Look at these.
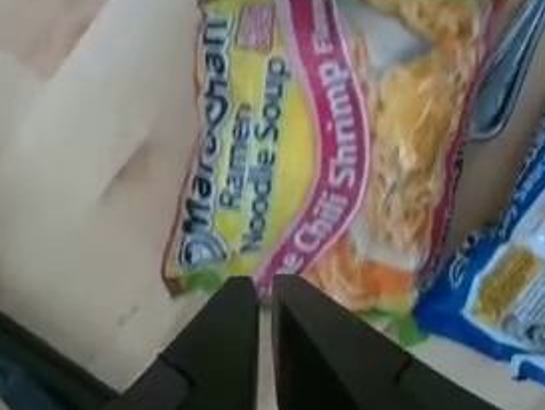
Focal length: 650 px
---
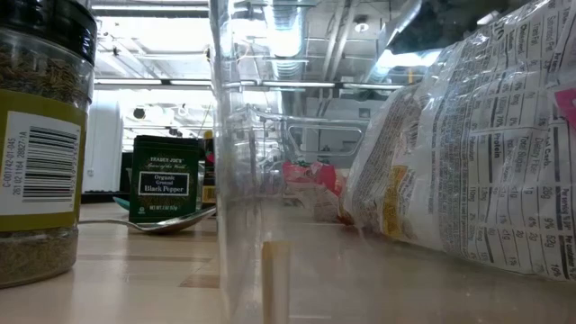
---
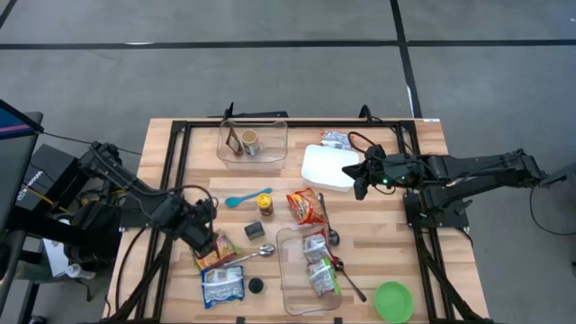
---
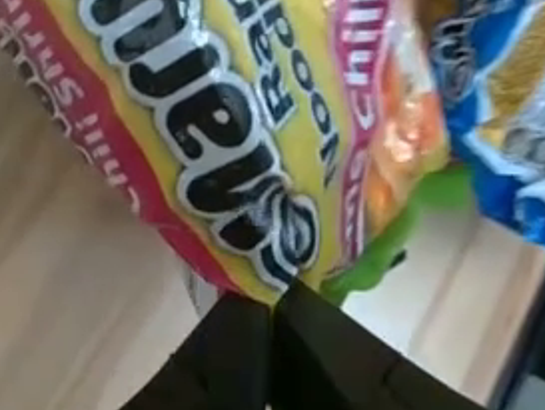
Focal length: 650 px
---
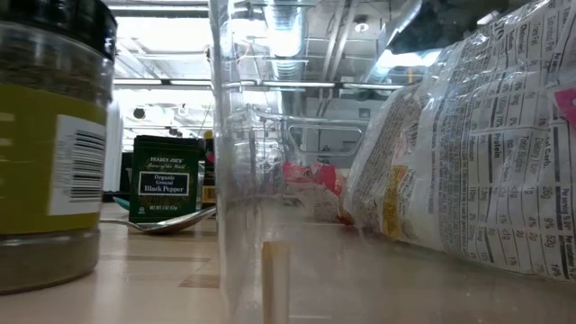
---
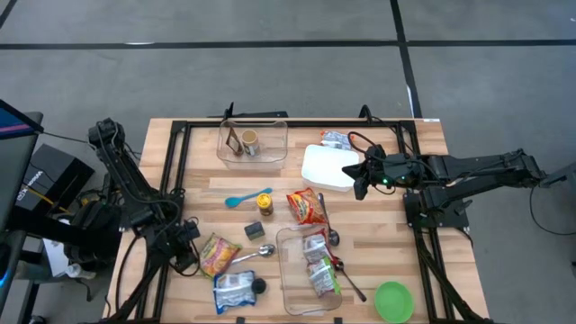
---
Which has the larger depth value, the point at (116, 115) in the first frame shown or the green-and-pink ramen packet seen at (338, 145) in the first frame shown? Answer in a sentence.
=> The point at (116, 115) in the first frame shown sits farther back.
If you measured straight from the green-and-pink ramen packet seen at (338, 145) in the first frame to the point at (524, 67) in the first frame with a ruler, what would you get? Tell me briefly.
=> Approximately 3.5 inches.
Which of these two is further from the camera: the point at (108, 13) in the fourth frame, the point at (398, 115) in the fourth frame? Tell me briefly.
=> Probably the point at (398, 115) in the fourth frame.
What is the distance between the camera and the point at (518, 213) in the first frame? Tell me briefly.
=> Approximately 9.3 inches.
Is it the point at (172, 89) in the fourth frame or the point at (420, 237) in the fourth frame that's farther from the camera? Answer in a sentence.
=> The point at (420, 237) in the fourth frame is more distant.
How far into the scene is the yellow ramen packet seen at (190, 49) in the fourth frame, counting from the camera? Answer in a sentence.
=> Its depth is about 3.5 inches.
